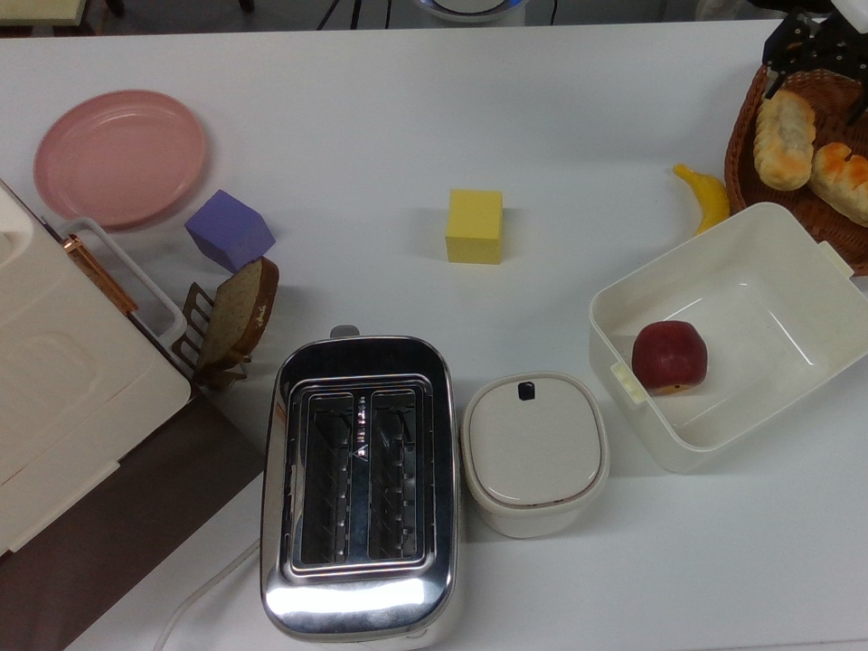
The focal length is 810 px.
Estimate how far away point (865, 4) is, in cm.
66.8
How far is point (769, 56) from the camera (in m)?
0.815
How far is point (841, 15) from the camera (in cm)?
75.3
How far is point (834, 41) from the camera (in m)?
0.782
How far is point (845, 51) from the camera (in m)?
0.789
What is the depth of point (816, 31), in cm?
78.5
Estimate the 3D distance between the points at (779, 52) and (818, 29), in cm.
4.2
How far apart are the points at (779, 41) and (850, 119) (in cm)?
13.3
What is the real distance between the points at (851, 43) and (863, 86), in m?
0.073
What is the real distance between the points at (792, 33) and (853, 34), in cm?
6.0
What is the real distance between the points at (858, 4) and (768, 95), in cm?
19.4
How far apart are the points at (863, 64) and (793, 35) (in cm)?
7.4
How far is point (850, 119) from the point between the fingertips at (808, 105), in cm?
4.6
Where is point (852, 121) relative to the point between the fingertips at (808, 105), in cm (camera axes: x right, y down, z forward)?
4.3, 2.0, -0.9
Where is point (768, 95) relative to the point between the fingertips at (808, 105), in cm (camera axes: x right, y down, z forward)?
-4.7, -0.7, -1.3
